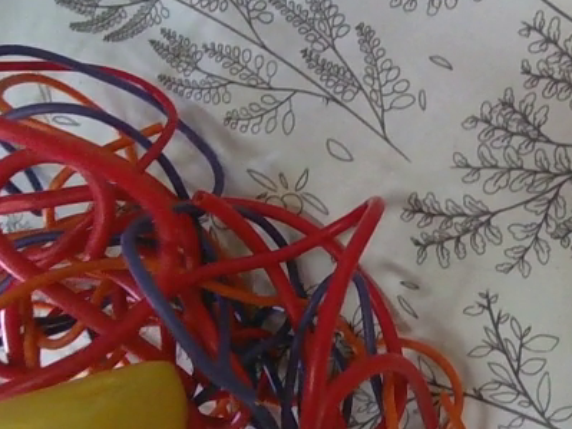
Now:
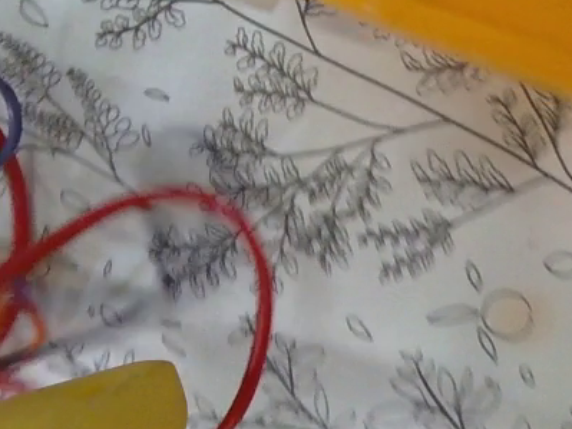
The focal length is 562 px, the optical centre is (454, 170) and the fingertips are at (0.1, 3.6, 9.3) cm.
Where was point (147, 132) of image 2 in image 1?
[423, 96]
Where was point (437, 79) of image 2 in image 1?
out of view
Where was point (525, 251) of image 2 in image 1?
out of view
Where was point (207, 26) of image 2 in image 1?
[505, 4]
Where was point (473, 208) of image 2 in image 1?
out of view
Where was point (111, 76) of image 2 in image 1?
[398, 37]
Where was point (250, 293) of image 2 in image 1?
[495, 271]
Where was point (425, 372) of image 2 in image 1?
out of view
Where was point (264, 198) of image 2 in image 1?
[530, 182]
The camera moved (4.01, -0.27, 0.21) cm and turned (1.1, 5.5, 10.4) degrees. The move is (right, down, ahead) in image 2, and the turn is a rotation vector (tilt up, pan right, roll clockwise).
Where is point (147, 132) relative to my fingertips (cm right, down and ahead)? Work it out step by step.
Same point in image 1: (423, 96)
Lens distortion: small
Without the rotation = (423, 96) rotated by (-1.1, -5.5, -10.4) degrees = (357, 118)
Shift in x = 357 − 147 = 210 px
Pixels from centre = 357 − 454 = -97 px
Depth = (focal length × move right − pixels from centre × move ahead) ÷ shift = (562 × 4.01 − (-97) × 0.21) ÷ 210 = (2253.62 − (-20.37)) ÷ 210 = 2273.99 ÷ 210 = 10.8 cm
Right of the camera = (x − centre x) × depth ÷ focal length = (147 − 454) × 10.8 ÷ 562 = -5.9 cm
Down from the camera = (y − centre y) × depth ÷ focal length = (132 − 170) × 10.8 ÷ 562 = -0.7 cm
From the fingertips = (right, down, depth) − fingertips = (-5.9, -0.7, 10.8) − (0.1, 3.6, 9.3) = (-6.0, -4.3, 1.5) cm
Between the fingers? no
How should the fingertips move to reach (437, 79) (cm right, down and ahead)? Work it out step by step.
Same point in image 1: out of view, so can't triangulate
Depth by eye ≈ 10.0 cm
Right of the camera = (x − centre x) × depth ÷ focal length = (437 − 454) × 10.0 ÷ 562 = -0.3 cm
Down from the camera = (y − centre y) × depth ÷ focal length = (79 − 170) × 10.0 ÷ 562 = -1.6 cm
From the fingertips = (right, down, depth) − fingertips = (-0.3, -1.6, 10.0) − (0.1, 3.6, 9.3) = (-0.4, -5.2, 0.7) cm
Between the fingers? no
